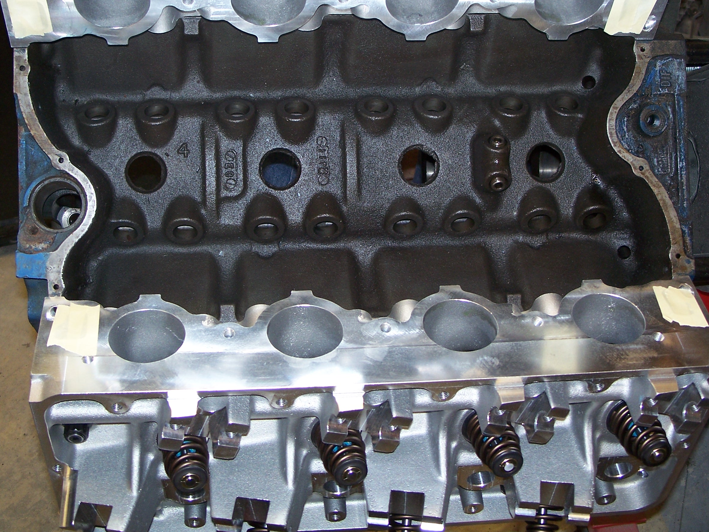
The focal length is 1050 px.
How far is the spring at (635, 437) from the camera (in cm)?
86.2
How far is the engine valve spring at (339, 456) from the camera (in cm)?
84.1
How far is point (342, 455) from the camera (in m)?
0.823
